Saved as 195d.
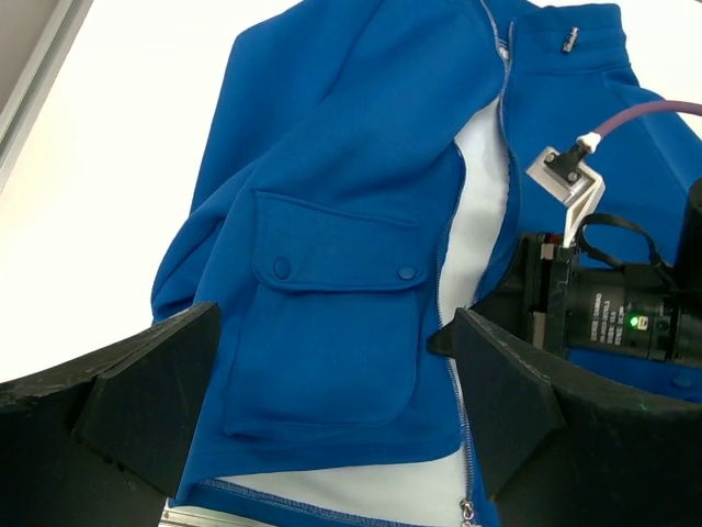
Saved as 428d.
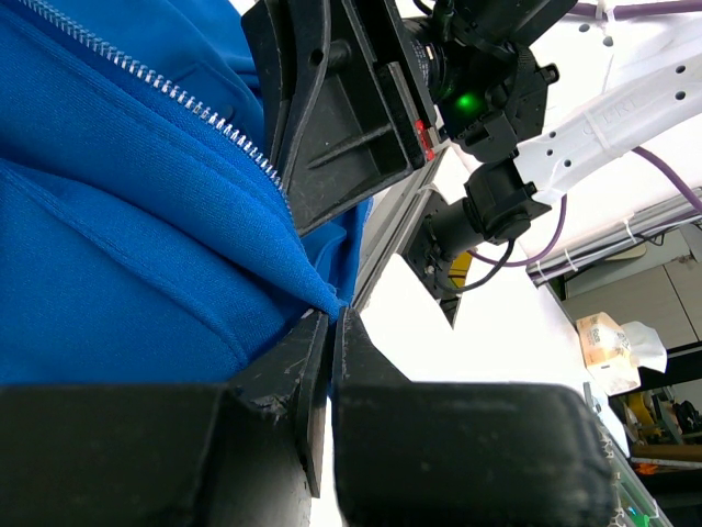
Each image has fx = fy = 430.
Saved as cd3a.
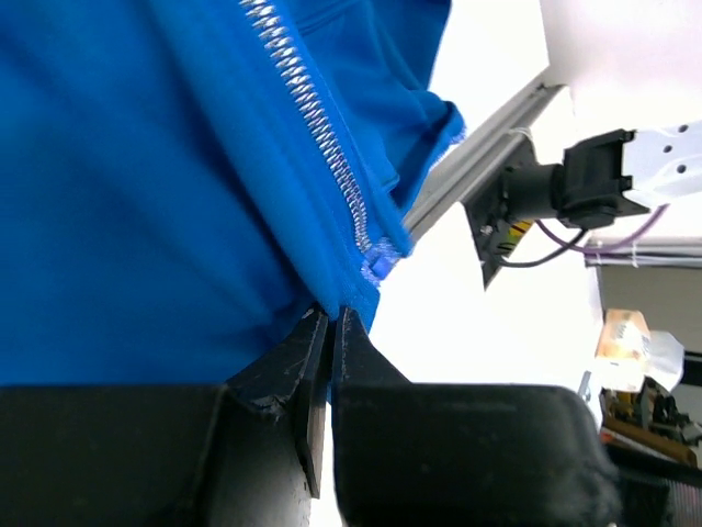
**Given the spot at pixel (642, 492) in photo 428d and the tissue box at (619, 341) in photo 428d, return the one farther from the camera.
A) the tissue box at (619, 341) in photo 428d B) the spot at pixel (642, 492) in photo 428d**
A)

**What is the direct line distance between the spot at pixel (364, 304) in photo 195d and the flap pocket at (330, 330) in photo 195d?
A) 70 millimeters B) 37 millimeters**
B)

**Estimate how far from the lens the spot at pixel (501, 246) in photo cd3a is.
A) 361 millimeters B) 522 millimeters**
B)

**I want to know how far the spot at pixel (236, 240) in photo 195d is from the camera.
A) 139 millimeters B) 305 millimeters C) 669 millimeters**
B)

